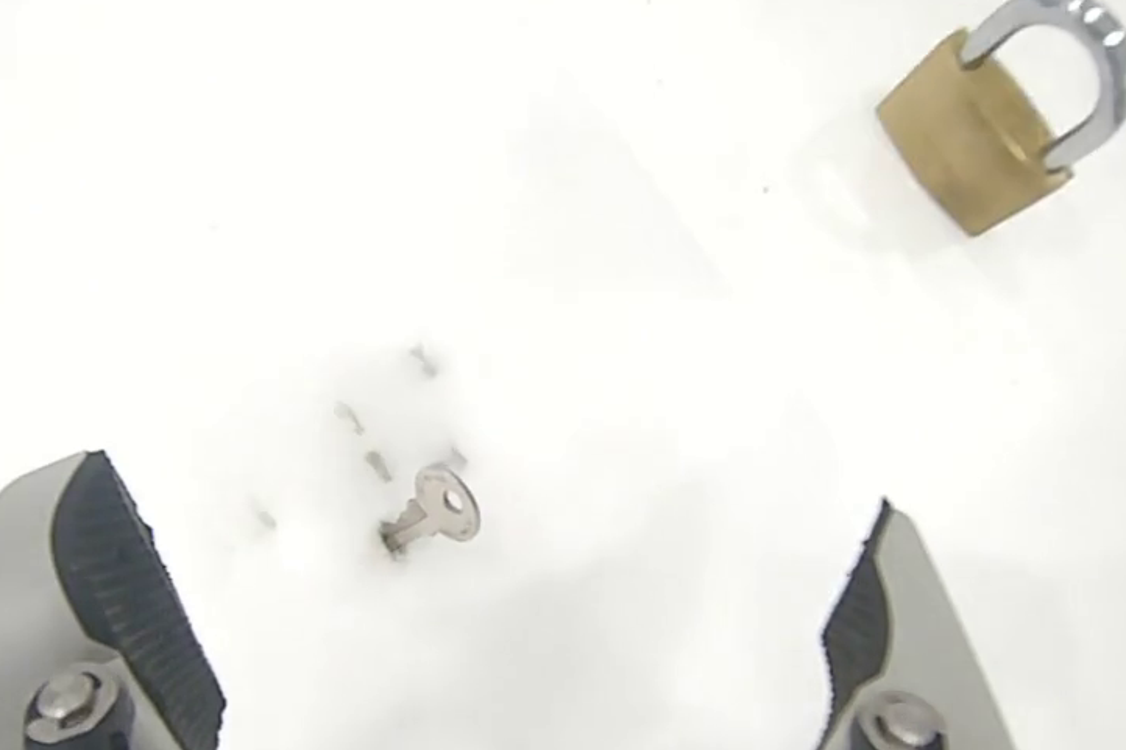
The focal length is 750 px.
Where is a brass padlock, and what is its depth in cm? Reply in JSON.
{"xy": [970, 133], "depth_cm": 17.7}
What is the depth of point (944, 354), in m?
0.201
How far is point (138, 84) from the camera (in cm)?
19.1
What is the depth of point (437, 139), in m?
0.194
